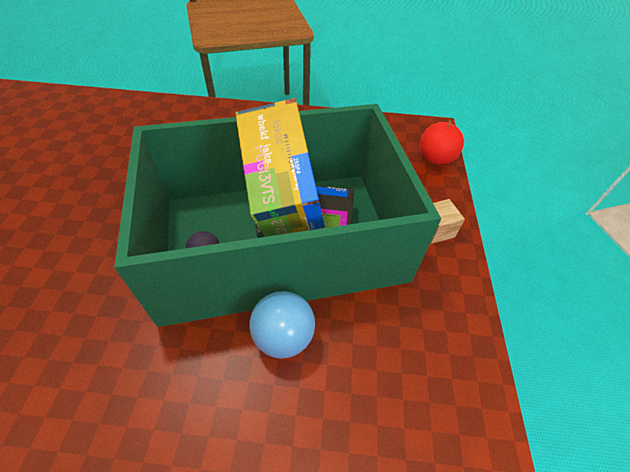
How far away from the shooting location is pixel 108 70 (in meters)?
2.018

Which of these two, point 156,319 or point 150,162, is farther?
point 150,162

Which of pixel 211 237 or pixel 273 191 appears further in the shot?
pixel 211 237

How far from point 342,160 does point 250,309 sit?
9.78 inches

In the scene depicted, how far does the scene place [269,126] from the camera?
36.6 centimetres

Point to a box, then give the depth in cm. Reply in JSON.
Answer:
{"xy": [278, 169], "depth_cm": 34.7}

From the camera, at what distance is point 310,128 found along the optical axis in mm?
475

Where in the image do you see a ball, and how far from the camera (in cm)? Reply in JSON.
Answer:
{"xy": [282, 324], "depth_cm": 34.6}

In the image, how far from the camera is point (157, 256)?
12.61 inches

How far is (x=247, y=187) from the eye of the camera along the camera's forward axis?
34.4 centimetres

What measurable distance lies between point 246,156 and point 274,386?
0.759ft

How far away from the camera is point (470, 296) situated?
444 millimetres

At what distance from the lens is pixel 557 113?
6.258 feet

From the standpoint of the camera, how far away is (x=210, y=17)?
4.625 ft

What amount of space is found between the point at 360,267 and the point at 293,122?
0.166m

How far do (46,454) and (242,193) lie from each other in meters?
0.354

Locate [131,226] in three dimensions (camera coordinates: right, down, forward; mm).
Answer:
(-171, -9, 344)

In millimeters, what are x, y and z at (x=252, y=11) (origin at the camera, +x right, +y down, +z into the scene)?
(-248, -889, 1458)

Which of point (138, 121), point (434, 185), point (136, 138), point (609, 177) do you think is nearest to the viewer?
point (136, 138)
